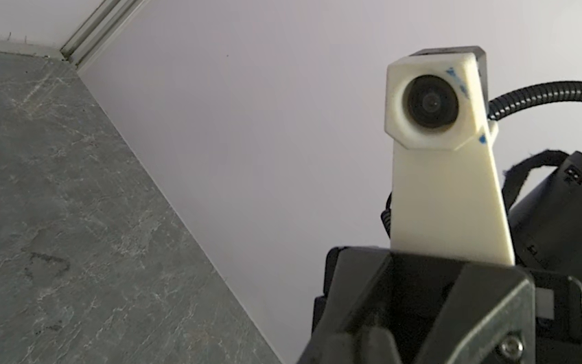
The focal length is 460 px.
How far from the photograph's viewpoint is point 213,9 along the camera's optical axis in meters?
0.73

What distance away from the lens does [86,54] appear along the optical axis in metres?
0.80

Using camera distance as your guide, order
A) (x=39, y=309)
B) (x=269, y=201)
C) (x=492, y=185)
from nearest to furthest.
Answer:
1. (x=492, y=185)
2. (x=39, y=309)
3. (x=269, y=201)

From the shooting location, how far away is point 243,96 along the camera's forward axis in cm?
73.4

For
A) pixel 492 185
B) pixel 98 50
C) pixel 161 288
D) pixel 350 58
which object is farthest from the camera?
pixel 98 50

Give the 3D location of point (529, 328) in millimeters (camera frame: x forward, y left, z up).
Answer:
(142, -73, -41)

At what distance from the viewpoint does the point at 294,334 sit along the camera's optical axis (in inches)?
29.28

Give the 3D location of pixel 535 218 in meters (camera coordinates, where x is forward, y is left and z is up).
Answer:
(0.227, -0.124, -0.017)

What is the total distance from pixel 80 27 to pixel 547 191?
30.50 inches

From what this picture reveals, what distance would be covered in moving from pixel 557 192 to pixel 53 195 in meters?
0.54

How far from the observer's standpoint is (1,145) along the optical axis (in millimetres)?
571

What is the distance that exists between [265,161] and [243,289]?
184 mm

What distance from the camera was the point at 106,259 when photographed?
0.59m

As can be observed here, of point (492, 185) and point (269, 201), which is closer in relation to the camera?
point (492, 185)

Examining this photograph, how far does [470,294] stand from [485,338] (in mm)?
12

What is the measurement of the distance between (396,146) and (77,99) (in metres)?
0.67

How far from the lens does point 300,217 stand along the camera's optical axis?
728mm

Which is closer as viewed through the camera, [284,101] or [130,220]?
[130,220]

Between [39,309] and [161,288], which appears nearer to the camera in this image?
[39,309]

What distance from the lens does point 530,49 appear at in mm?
609

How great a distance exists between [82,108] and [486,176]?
688 mm

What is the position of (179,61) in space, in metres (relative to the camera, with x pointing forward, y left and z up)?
(0.757, 0.177, 0.186)

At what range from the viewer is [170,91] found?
30.09 inches
